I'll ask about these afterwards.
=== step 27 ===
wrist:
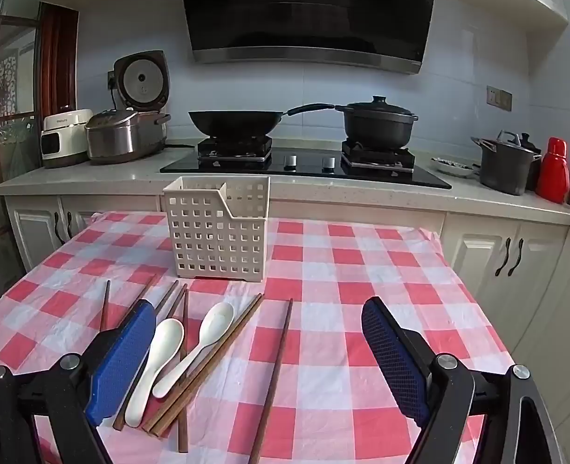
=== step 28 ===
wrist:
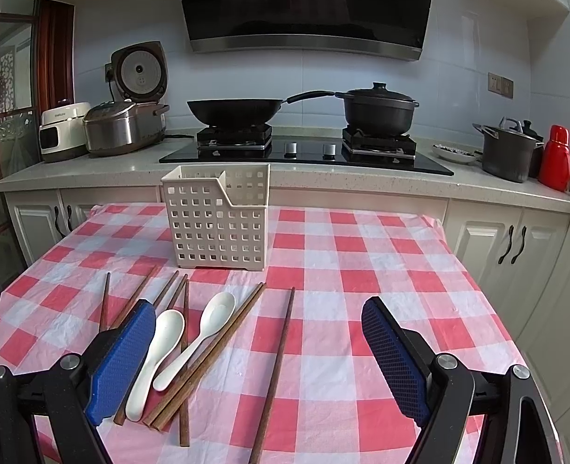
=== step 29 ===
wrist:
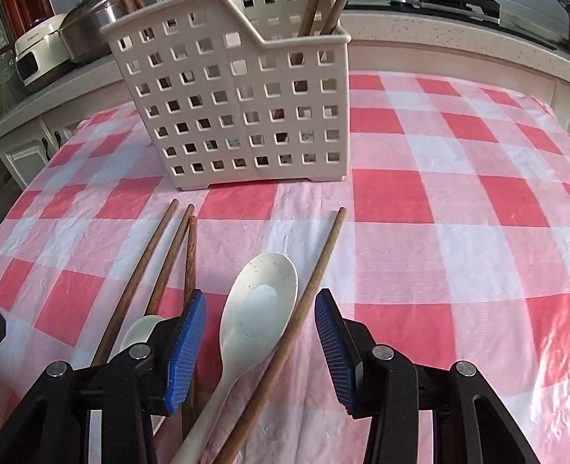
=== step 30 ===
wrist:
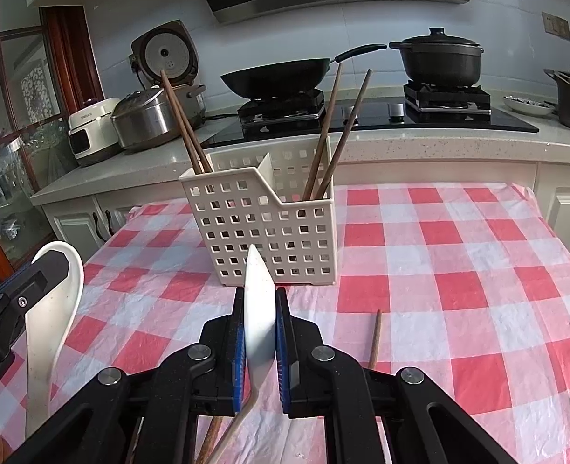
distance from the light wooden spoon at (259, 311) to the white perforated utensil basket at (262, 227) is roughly 19.3 centimeters
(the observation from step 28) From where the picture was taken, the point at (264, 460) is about 18.4 centimeters away.
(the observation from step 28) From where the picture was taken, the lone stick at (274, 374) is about 26.7 centimeters away.
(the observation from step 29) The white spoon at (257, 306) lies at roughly 14.1 centimeters from the camera.
